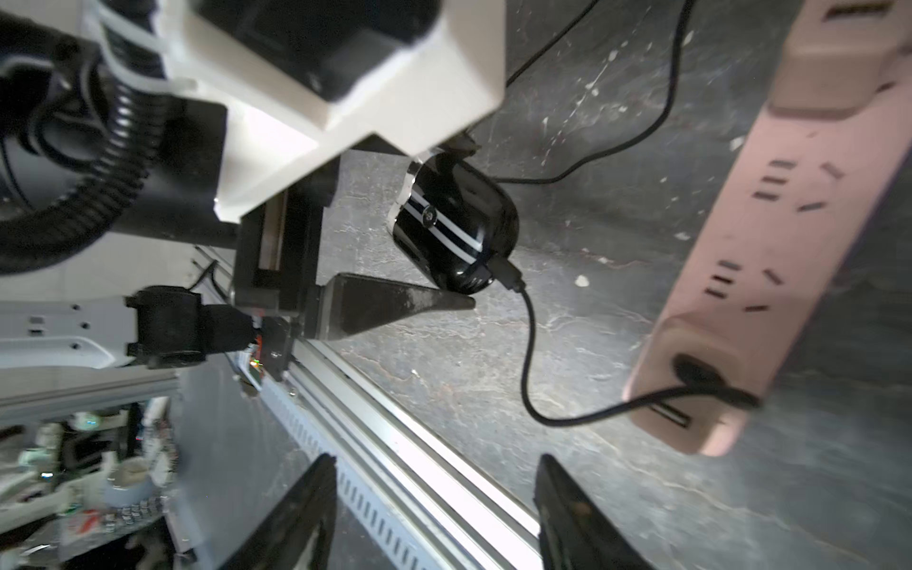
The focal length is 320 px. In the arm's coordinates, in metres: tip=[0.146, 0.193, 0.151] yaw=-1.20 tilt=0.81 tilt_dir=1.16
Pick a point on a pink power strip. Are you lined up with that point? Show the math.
Pink power strip: at (805, 186)
Where the gripper would land if it went straight down: (571, 381)
Gap right in the picture ≈ 0.102 m
Gap up in the picture ≈ 0.091 m
Picture right, in the arm's axes = (cos(yaw), sin(yaw)) = (cos(-1.20), sin(-1.20)) = (0.362, -0.932)
Picture up, in the arm's axes = (-sin(yaw), cos(yaw)) = (0.932, 0.362)
Move = gap right · picture right + gap up · picture up = 0.102 · (0.362, -0.932) + 0.091 · (0.932, 0.362) = (0.122, -0.062) m
Goal = tip + move = (0.146, 0.193) + (0.122, -0.062) = (0.268, 0.131) m
Length of the move = √(0.122² + (-0.062)²) = 0.137 m
Lined up (within 0.02 m)? 0.137 ≥ 0.02, so no
